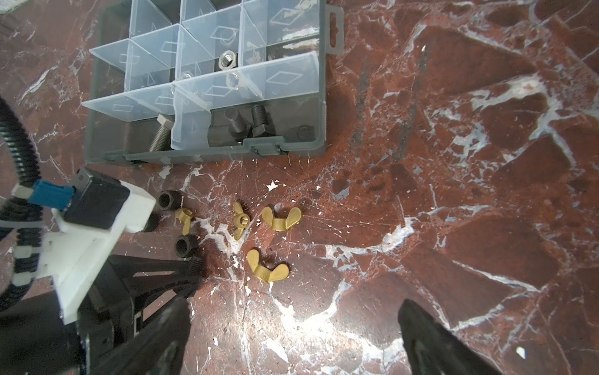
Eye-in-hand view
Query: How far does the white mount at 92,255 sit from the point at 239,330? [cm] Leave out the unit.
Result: 15.9
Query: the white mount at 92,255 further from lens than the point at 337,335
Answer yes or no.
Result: no
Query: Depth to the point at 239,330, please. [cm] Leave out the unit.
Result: 23.1
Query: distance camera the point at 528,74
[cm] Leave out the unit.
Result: 17.6
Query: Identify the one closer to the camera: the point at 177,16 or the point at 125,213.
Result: point at 125,213
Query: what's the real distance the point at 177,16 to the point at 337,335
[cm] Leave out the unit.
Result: 41.3
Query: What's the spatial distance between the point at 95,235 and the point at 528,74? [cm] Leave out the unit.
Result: 34.9
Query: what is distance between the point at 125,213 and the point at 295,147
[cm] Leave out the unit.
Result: 13.3
